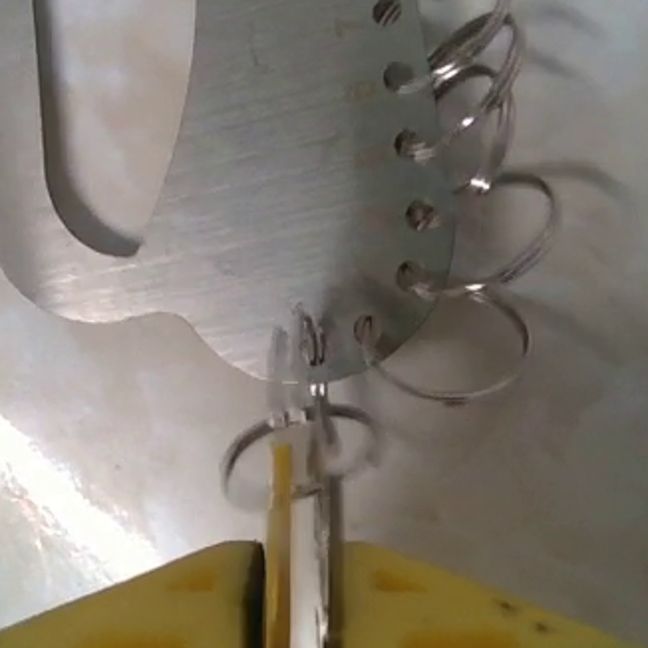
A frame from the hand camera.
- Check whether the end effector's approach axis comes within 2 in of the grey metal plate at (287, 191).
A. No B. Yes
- B. Yes
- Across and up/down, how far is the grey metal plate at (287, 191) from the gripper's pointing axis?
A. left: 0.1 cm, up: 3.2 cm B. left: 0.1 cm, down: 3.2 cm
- A. left: 0.1 cm, up: 3.2 cm
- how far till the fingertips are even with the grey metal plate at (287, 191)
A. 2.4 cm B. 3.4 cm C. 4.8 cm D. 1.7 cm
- C. 4.8 cm
